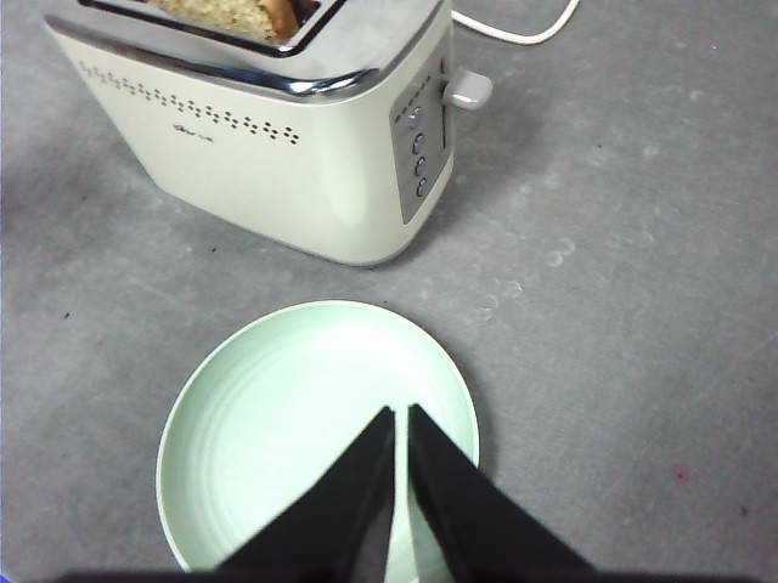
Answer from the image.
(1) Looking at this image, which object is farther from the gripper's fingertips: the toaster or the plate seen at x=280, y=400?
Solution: plate
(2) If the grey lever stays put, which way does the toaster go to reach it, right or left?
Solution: right
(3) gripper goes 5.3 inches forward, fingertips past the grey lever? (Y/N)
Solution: N
